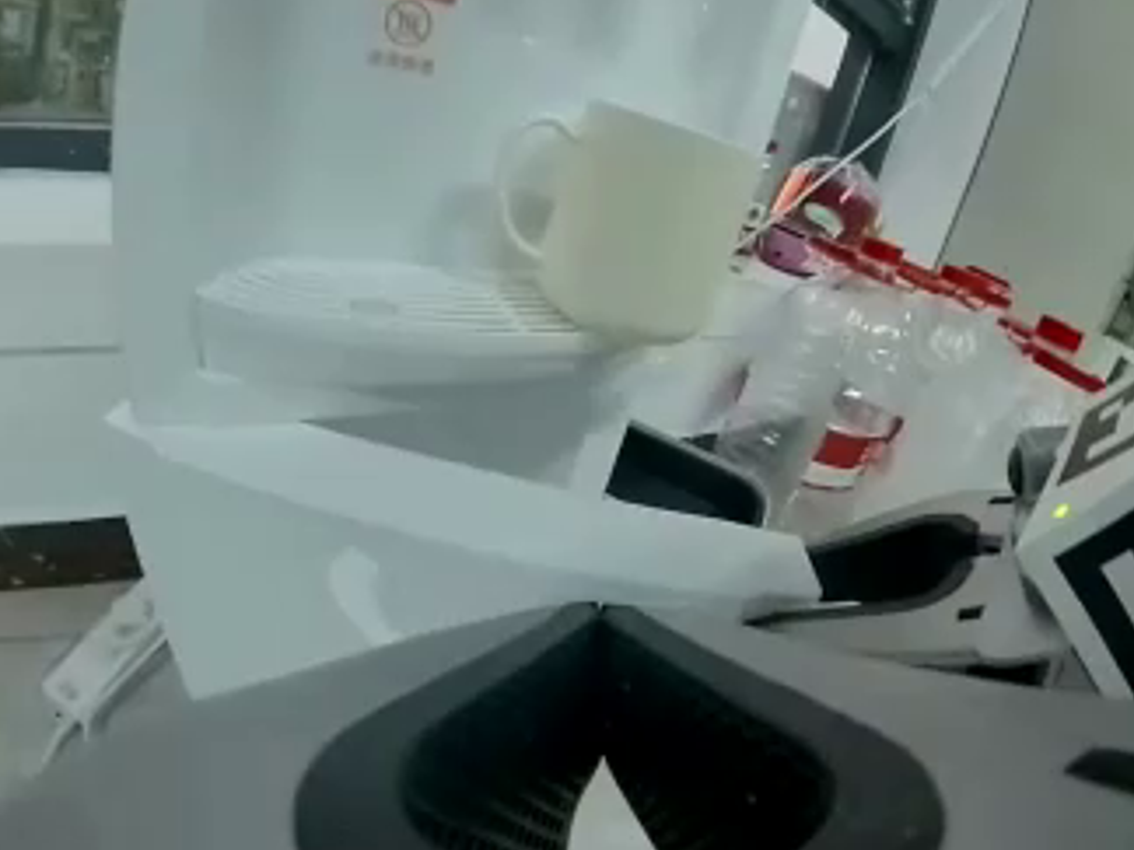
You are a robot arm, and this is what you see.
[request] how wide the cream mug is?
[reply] roughly 4.3 in
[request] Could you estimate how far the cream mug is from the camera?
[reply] roughly 7.8 in
